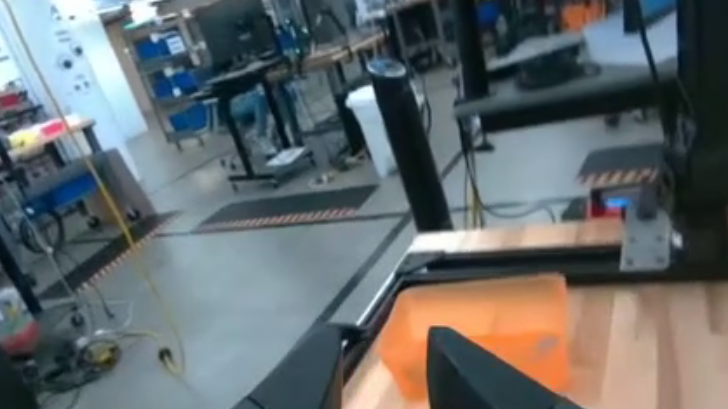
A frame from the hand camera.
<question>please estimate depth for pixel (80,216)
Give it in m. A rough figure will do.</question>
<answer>The depth is 4.7 meters.</answer>
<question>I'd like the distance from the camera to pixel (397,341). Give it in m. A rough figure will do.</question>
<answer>That's 0.6 meters.</answer>
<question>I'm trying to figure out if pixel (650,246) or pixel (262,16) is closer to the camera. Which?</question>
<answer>Pixel (650,246) is closer.</answer>
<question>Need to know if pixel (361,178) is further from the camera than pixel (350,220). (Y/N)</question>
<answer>Y.</answer>
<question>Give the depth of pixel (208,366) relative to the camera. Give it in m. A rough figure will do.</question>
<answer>It's roughly 2.4 meters from the lens.</answer>
